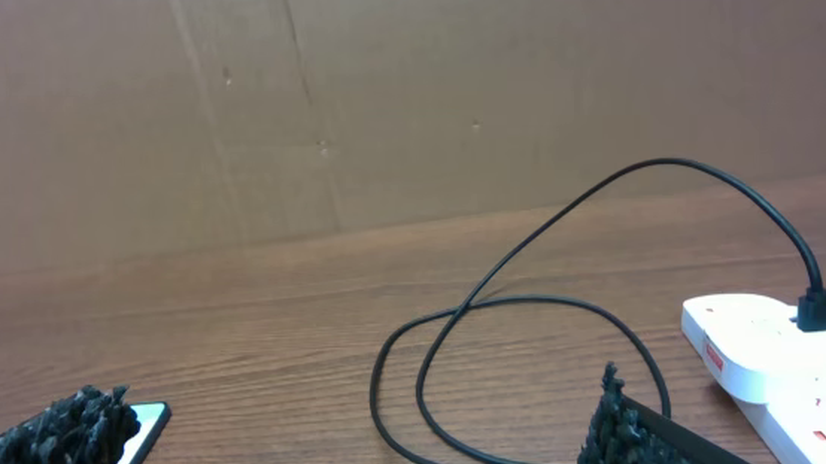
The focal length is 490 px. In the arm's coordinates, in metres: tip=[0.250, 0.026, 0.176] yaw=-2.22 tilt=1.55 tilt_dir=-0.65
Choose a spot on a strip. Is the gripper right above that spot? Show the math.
Strip: pixel (767, 351)
Spot straight below the gripper: below the image
Gap right in the image ≈ 0.195 m
Gap up in the image ≈ 0.137 m
Image right, in the arm's axes = (cos(yaw), sin(yaw)) = (cos(-2.22), sin(-2.22)) = (-0.605, -0.797)
Image up, in the arm's axes = (-sin(yaw), cos(yaw)) = (0.797, -0.605)
Move = gap right * image right + gap up * image up = 0.195 * (-0.605, -0.797) + 0.137 * (0.797, -0.605) = (-0.009, -0.238) m
Goal = tip + move = (0.250, 0.026) + (-0.009, -0.238) = (0.241, -0.212) m
Distance to move = sqrt((-0.009)^2 + (-0.238)^2) = 0.238 m
Lined up (within 0.02 m)? 0.238 >= 0.02, so no
